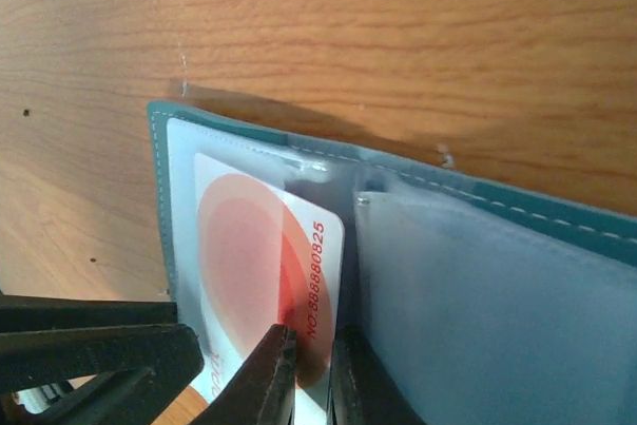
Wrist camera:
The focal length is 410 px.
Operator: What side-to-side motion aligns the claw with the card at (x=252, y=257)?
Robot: Approximately 1.6 centimetres left.
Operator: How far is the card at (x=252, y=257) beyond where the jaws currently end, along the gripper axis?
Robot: Looks like 1.3 centimetres.
